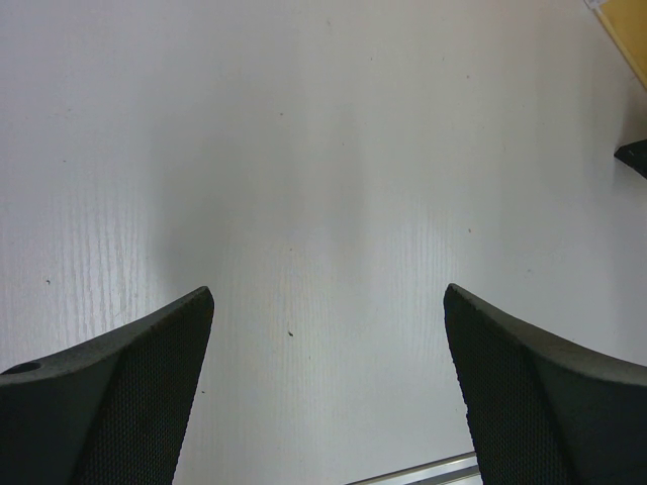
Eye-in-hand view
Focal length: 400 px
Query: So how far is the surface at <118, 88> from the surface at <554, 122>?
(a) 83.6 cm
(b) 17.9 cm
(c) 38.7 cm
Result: (c)
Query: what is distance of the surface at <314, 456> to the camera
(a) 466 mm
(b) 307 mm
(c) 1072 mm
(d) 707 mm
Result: (b)
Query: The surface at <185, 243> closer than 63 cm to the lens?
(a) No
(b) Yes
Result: (b)
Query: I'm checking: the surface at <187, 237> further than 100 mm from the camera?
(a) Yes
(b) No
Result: (a)
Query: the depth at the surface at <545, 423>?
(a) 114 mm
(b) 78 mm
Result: (b)
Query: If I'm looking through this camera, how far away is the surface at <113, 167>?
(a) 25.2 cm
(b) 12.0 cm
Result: (a)
